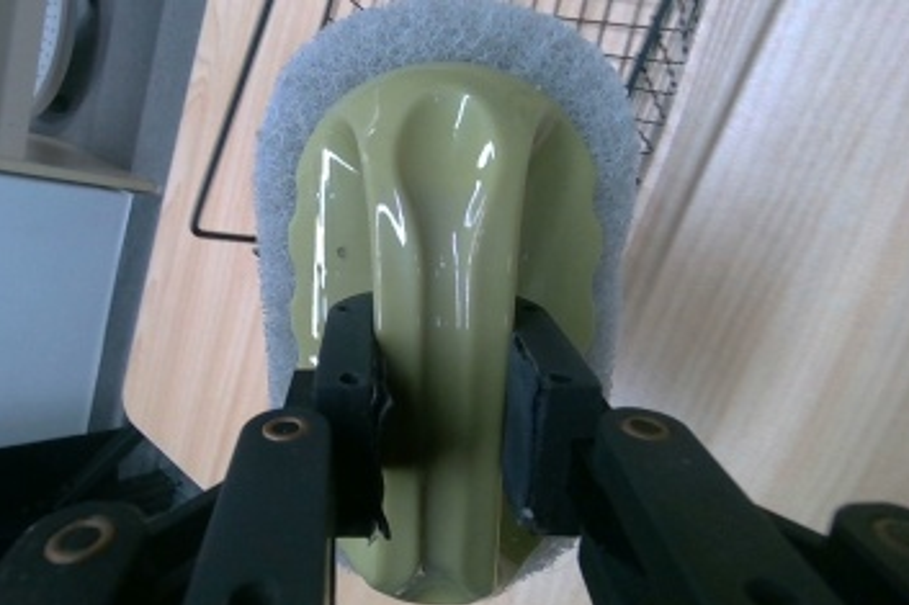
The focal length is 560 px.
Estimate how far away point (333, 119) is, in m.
0.096
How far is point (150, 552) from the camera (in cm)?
6.0
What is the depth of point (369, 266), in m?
0.099
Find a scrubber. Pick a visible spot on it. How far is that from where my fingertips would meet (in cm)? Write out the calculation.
Where the fingertips would meet: at (423, 346), depth ~ 11.4 cm
Scrubber: at (446, 168), depth ~ 8.6 cm
Ahead = object depth - fingertip depth = 8.6 - 11.4 = -2.8 cm
Right of the fingertips ~ 0.1 cm
Down from the fingertips ~ -2.9 cm
Total distance = sqrt(ahead**2 + right**2 + down**2) = sqrt((-2.8)**2 + 0.1**2 + (-2.9)**2) = 4.0 cm
